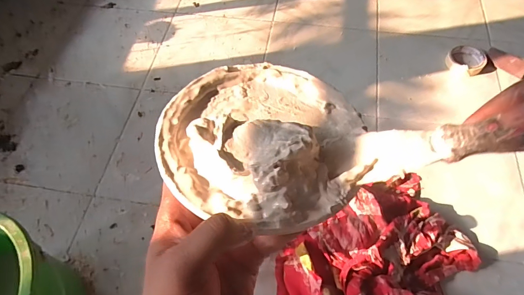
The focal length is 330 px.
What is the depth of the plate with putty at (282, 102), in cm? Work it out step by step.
Endpoints: (155, 130), (367, 130)
True span ≈ 17.9 cm
Apparent span = 367 - 155 = 212 px
Depth = focal length · true span / apparent span = 330 · 17.9 / 212 = 27.9 cm
